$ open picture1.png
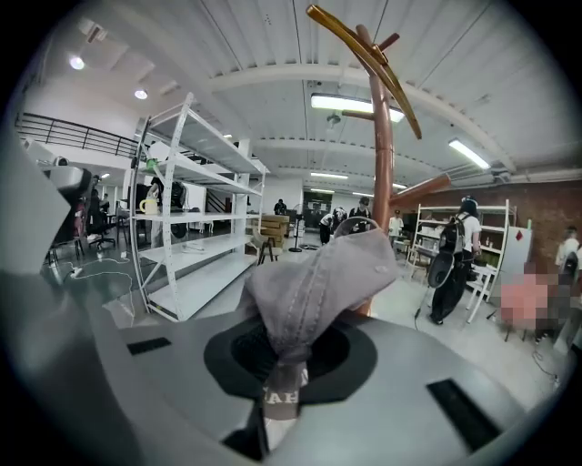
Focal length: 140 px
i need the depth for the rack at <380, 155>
Maybe 0.20 metres.
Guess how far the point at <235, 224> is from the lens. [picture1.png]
Estimated at 2.72 metres.
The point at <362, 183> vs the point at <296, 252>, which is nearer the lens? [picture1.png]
The closer one is the point at <296, 252>.
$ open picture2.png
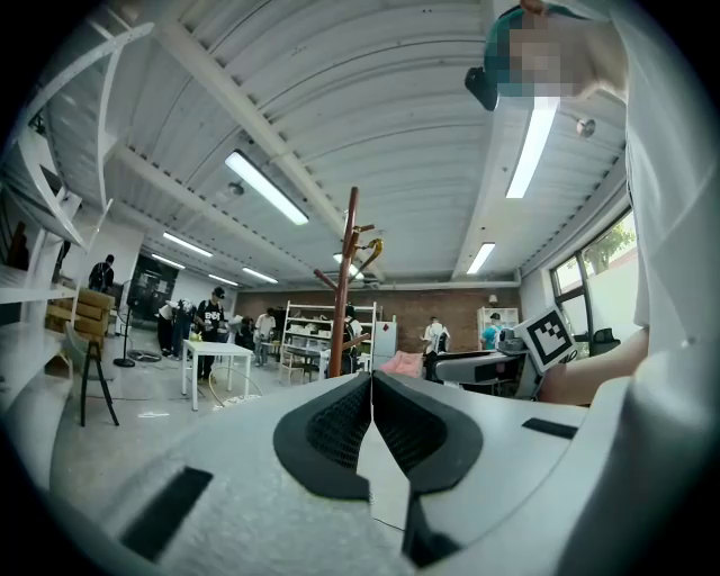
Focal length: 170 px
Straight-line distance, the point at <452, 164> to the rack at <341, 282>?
About 1.86 metres apart.
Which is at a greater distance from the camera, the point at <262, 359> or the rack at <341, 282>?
The more distant is the point at <262, 359>.
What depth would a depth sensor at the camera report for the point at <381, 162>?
That's 1.53 metres.
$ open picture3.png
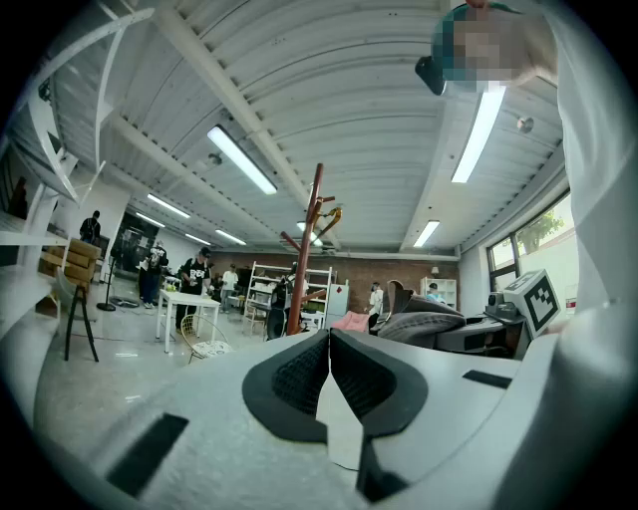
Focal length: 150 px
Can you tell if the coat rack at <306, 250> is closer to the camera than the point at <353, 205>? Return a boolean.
true
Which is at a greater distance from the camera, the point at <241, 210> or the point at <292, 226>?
The point at <292, 226>.
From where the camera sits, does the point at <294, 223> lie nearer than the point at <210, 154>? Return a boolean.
false
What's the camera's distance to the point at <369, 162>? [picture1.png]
Roughly 3.25 metres.
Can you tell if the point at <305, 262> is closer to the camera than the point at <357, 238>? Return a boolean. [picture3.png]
true
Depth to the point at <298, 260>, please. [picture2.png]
That's 4.02 metres.
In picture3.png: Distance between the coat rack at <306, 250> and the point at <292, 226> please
About 3.51 metres.
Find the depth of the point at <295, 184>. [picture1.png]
The camera is 4.66 metres from the point at <295, 184>.
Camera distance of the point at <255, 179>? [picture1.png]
I'd say 4.95 metres.
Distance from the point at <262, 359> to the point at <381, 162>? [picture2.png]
The distance is about 4.65 metres.
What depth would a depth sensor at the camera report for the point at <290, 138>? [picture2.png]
It's roughly 1.26 metres from the lens.
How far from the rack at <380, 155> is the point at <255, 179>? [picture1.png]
I get 5.34 metres.
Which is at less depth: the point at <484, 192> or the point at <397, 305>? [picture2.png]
Looks like the point at <484, 192>.
